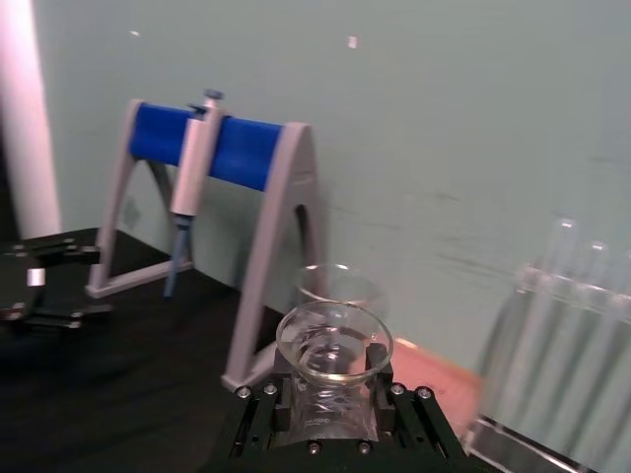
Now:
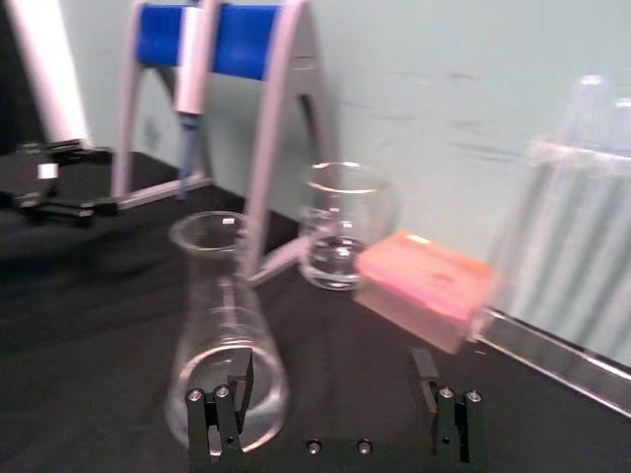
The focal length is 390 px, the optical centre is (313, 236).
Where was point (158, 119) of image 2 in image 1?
[140, 200]
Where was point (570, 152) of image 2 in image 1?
[551, 280]
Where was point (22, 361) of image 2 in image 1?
out of view
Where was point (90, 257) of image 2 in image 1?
[63, 357]
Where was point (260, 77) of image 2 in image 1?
[261, 189]
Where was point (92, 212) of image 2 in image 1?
[81, 323]
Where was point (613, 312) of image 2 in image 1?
[597, 426]
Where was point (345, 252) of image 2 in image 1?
[337, 358]
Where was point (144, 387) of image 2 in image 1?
out of view
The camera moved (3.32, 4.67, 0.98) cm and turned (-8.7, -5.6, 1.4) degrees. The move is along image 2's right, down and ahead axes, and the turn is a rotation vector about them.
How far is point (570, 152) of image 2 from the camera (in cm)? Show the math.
Match in image 1: (551, 280)
Lens distortion: small
Corrected for the turn = (551, 280) rotated by (8.7, 5.6, -1.4) degrees = (606, 215)
Parallax in y = 215 − 152 = 63 px
Pixels from centre = 215 − 236 = -21 px
Depth = (focal length × move down − pixels from centre × move ahead) / parallax = (390 × 4.67 − (-21) × 0.98) / 63 = (1821.3 − (-20.58)) / 63 = 1841.88 / 63 = 29.2 cm
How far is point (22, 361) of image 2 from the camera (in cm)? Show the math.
Match in image 1: out of view, so can't triangulate
Depth ≈ 31.3 cm
